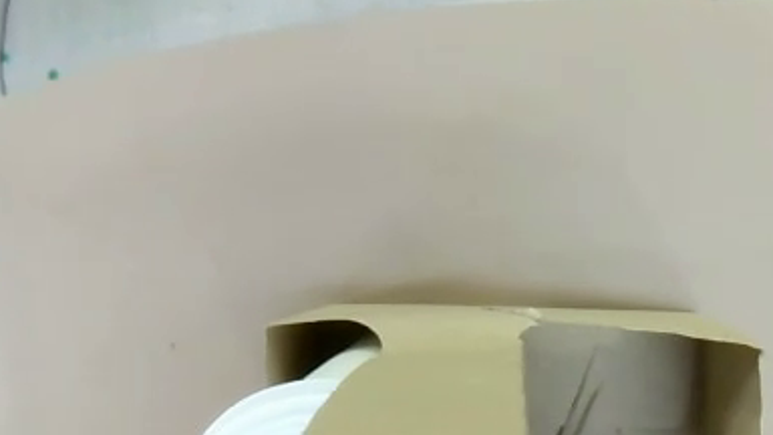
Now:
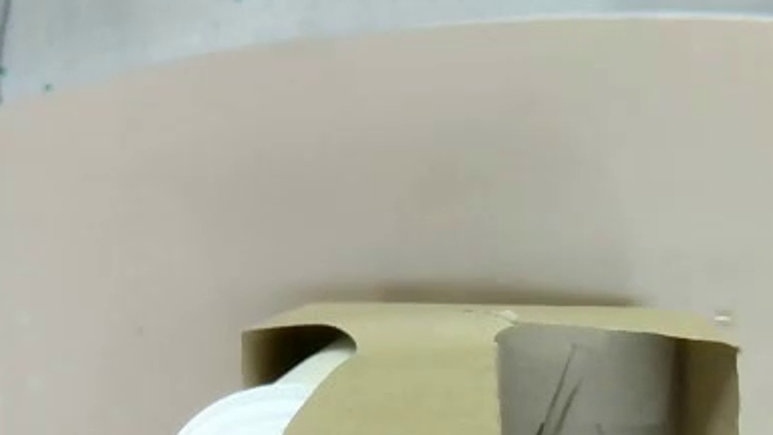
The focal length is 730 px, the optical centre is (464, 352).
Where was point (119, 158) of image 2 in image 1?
[146, 157]
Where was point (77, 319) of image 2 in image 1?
[104, 336]
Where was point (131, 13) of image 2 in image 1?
out of view
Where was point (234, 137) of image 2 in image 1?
[276, 134]
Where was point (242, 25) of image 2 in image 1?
[254, 5]
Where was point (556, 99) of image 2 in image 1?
[632, 91]
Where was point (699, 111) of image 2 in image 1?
out of view
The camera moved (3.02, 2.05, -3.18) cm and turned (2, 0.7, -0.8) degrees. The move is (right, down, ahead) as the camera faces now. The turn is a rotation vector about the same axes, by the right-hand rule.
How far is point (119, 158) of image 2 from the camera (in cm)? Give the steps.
Match in image 1: (146, 157)
Lens distortion: too large to triangulate
Estimated depth ≈ 37.3 cm
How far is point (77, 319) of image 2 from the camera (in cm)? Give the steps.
Match in image 1: (104, 336)
Lens distortion: too large to triangulate
Estimated depth ≈ 38.3 cm
